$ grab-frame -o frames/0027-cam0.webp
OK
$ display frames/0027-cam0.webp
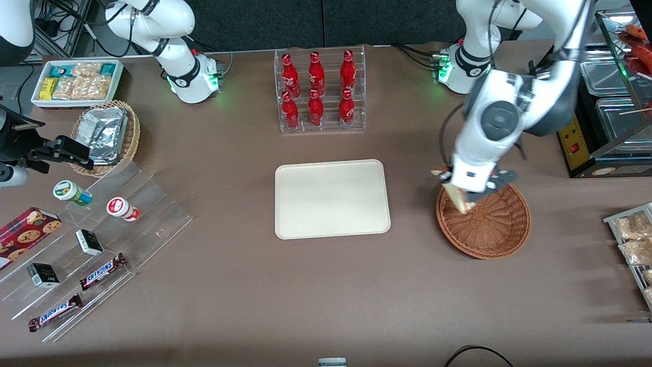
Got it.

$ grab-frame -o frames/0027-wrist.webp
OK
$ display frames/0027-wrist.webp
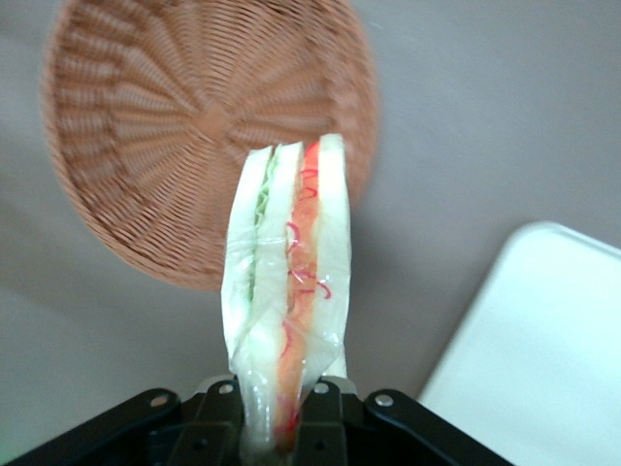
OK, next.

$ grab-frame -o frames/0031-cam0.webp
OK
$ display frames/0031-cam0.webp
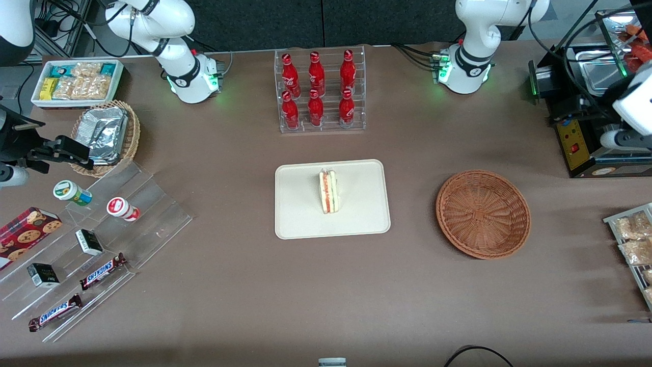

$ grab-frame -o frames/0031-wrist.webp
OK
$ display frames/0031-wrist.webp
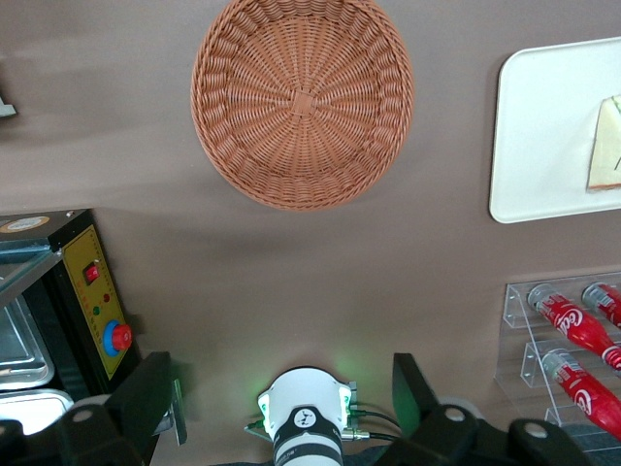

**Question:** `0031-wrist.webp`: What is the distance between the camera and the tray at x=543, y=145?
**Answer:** Depth: 59.0 centimeters.

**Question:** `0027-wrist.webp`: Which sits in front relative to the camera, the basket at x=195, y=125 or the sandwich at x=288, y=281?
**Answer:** The sandwich is the nearer one.

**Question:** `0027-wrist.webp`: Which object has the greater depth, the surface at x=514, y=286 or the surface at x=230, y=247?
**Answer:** My answer is the surface at x=514, y=286.

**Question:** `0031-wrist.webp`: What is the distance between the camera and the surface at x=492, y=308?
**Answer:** Around 71.3 centimeters.

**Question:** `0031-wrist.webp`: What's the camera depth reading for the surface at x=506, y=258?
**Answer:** Maybe 67.2 centimeters.

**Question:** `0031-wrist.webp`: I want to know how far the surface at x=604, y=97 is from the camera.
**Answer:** Roughly 56.7 centimeters from the viewpoint.

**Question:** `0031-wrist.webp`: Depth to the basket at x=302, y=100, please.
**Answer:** Somewhere near 53.1 centimeters.

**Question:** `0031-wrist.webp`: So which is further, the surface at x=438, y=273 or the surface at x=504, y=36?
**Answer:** I'd go with the surface at x=438, y=273.

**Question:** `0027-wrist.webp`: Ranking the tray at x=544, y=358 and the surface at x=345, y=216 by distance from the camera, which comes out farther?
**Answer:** I think the tray at x=544, y=358.

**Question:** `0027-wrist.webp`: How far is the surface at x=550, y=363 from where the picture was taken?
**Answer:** About 35.5 centimeters from the camera.

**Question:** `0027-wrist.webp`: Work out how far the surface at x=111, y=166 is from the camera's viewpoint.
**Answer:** Approximately 36.5 centimeters.

